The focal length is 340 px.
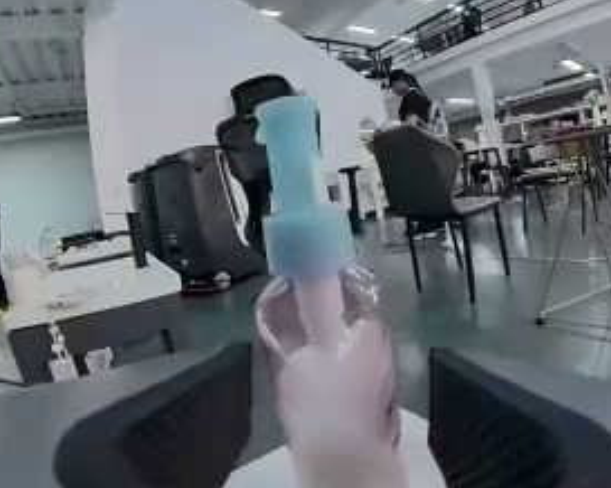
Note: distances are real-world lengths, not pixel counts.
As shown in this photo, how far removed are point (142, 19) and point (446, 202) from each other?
337.8 cm

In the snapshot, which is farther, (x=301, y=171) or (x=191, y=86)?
(x=191, y=86)

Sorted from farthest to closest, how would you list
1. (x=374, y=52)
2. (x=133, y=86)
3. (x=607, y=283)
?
1. (x=374, y=52)
2. (x=133, y=86)
3. (x=607, y=283)

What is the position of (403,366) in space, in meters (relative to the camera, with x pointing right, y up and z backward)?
(0.319, -0.413, -1.092)

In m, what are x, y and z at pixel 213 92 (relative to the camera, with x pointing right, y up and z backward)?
(-1.014, 1.585, -3.336)

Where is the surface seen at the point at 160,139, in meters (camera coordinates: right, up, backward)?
(-1.374, 0.930, -2.943)

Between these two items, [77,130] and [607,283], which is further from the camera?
[77,130]

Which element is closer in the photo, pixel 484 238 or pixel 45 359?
pixel 45 359

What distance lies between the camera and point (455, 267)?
1.851 meters

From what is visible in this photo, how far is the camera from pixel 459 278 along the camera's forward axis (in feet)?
5.461

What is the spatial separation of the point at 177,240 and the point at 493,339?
6.913ft

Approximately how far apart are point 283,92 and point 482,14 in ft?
19.526

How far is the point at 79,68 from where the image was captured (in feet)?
11.103

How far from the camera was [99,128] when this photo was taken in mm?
2320

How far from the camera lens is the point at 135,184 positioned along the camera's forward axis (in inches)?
103.21

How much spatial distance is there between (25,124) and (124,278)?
5172mm

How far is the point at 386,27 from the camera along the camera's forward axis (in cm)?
707.8

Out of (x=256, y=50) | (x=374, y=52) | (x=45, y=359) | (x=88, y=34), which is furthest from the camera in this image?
(x=374, y=52)

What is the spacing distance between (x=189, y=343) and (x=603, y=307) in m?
1.346

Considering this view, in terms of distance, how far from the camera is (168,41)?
116.90 inches

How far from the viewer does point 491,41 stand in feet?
14.178

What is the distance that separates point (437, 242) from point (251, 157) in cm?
162.6

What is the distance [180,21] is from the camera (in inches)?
119.83
